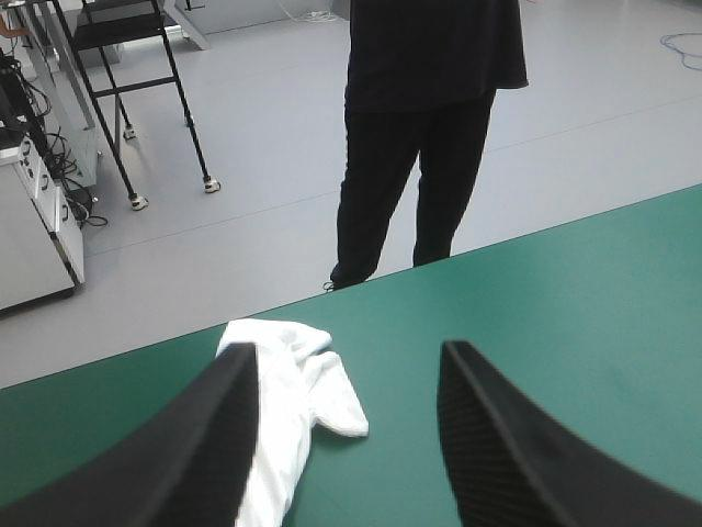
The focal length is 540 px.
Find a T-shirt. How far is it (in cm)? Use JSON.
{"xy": [422, 54], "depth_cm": 109.6}
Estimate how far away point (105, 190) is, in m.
2.716
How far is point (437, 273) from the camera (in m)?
0.767
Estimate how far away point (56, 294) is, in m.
2.054
